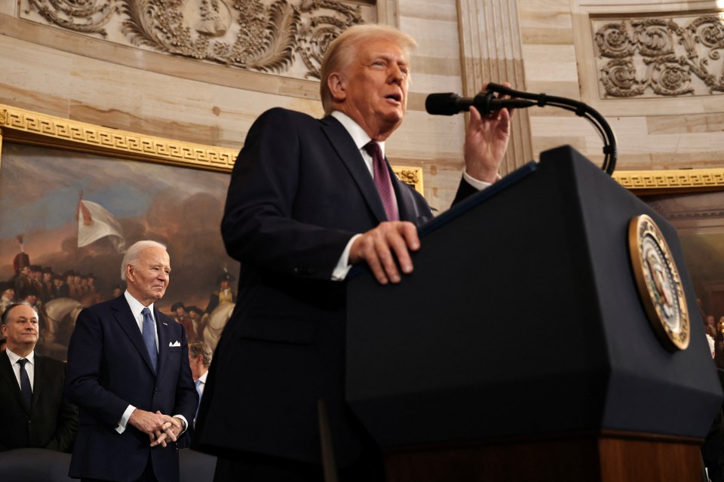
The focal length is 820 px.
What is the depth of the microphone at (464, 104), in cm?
215.6
